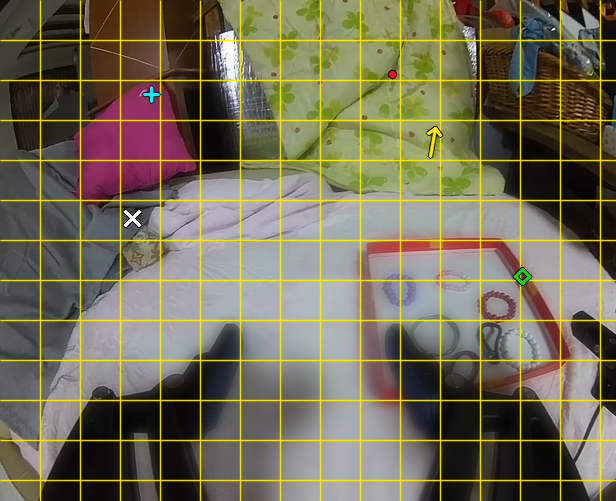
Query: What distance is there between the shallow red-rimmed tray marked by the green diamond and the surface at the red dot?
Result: roughly 79 cm
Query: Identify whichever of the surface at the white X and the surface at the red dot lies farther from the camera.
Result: the surface at the red dot
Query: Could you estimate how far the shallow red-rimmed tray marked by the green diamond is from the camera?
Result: roughly 33 cm
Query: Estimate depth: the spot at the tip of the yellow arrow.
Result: roughly 75 cm
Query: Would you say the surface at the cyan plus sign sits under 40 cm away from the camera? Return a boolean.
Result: false
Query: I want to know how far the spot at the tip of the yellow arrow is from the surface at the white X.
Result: roughly 95 cm
